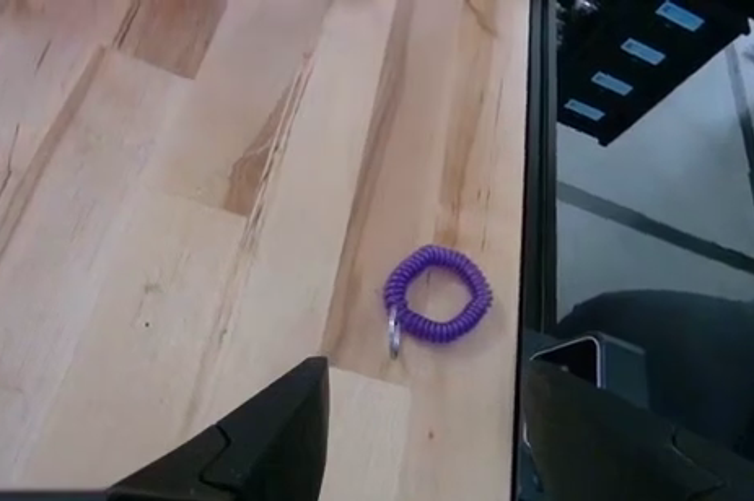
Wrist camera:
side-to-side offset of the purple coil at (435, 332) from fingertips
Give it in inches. 0.6 in right
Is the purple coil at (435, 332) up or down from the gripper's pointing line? down
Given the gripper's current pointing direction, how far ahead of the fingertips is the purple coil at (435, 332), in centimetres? ~12.0 cm
